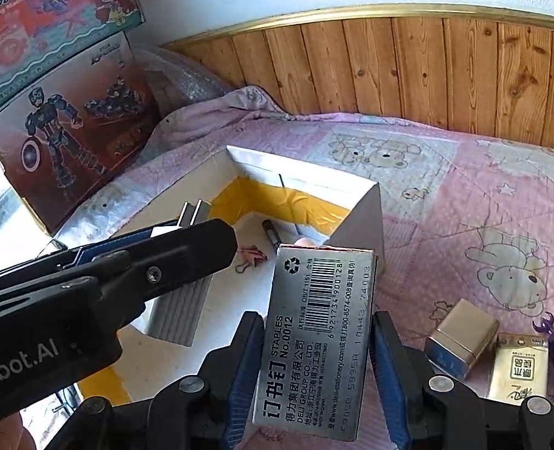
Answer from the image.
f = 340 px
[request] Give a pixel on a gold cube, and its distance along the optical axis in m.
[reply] 463,344, 0.243 meters
